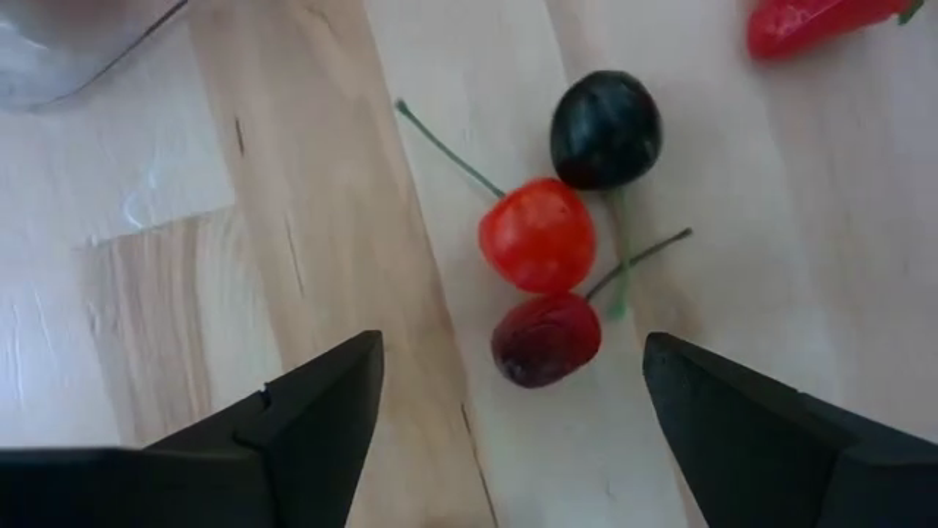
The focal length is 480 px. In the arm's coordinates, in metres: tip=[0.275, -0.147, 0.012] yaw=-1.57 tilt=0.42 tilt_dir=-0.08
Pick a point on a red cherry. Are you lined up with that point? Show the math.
Red cherry: at (548, 332)
Going straight down, the gripper lands at: (516, 351)
Gap right in the image ~ 0.006 m
Gap up in the image ~ 0.005 m
Image right, in the arm's axes = (cos(yaw), sin(yaw)) = (cos(-1.57), sin(-1.57)) = (0.001, -1.000)
Image up, in the arm's axes = (-sin(yaw), cos(yaw)) = (1.000, 0.001)
Move = gap right * image right + gap up * image up = 0.006 * (0.001, -1.000) + 0.005 * (1.000, 0.001) = (0.005, -0.006) m
Target = tip + move = (0.275, -0.147) + (0.005, -0.006) = (0.280, -0.153) m
Length of the move = sqrt(0.005**2 + (-0.006)**2) = 0.008 m
Lined up (within 0.02 m)? 0.008 < 0.02, so yes
